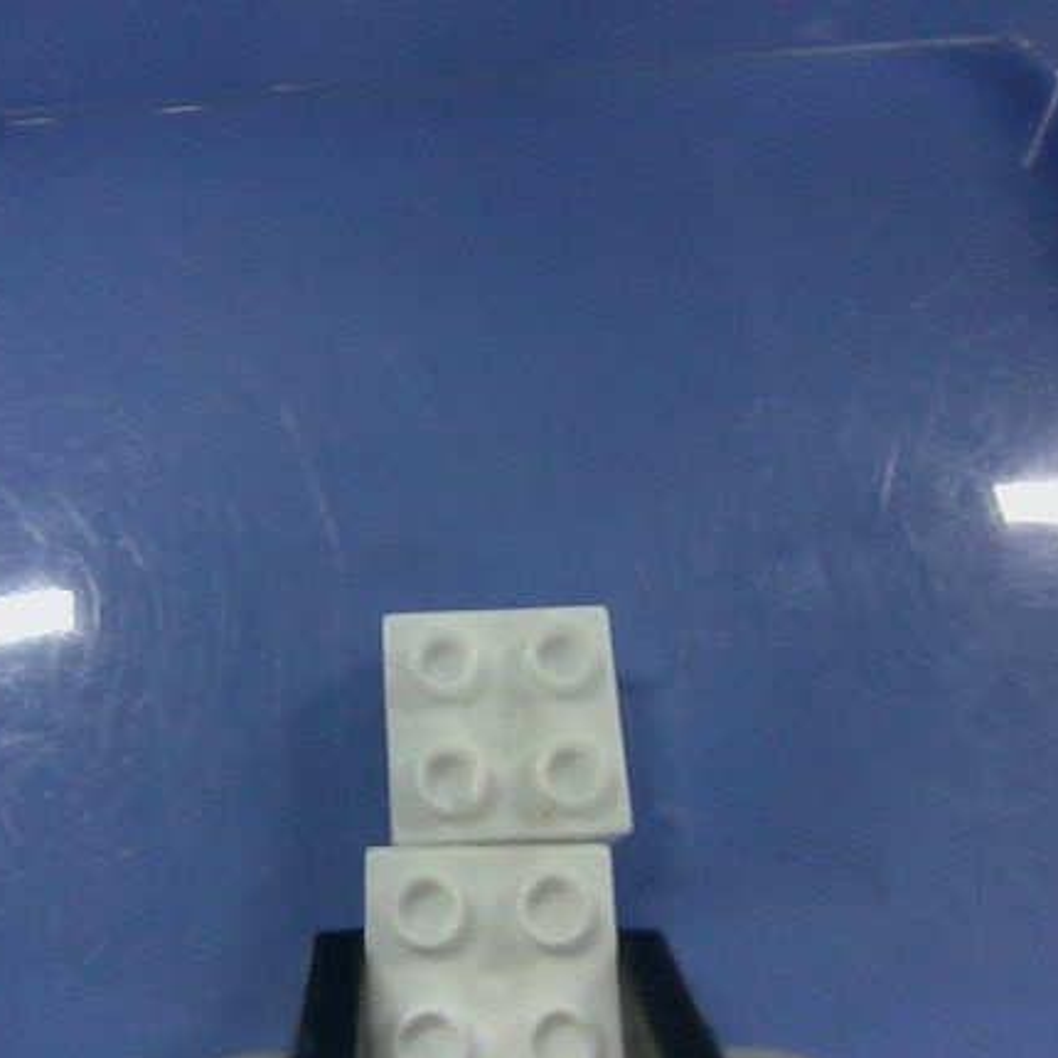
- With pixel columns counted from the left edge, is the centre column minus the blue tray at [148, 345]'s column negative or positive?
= positive
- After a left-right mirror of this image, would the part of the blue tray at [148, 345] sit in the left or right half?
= right
